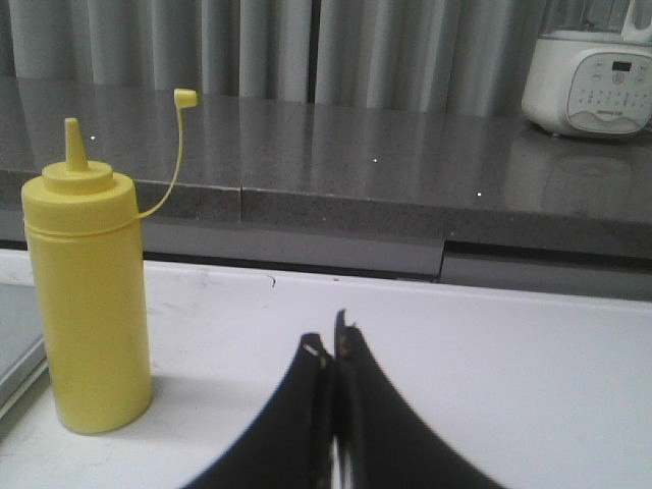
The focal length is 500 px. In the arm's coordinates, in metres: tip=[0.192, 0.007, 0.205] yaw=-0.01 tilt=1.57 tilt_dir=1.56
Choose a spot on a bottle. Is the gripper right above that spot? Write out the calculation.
Bottle: pixel (79, 208)
Going straight down, the gripper lands: below the picture
Offset right in the picture ≈ -0.139 m
Offset up in the picture ≈ 0.168 m
Picture right, in the arm's axes = (cos(yaw), sin(yaw)) = (cos(-0.01), sin(-0.01)) = (1.000, -0.010)
Picture up, in the arm's axes = (-sin(yaw), cos(yaw)) = (0.010, 1.000)
Move = offset right · picture right + offset up · picture up = -0.139 · (1.000, -0.010) + 0.168 · (0.010, 1.000) = (-0.137, 0.169) m
Goal = tip + move = (0.192, 0.007) + (-0.137, 0.169) = (0.055, 0.176) m
Distance to move = √((-0.137)² + 0.169²) = 0.218 m
Lined up (within 0.02 m)? 0.218 ≥ 0.02, so no
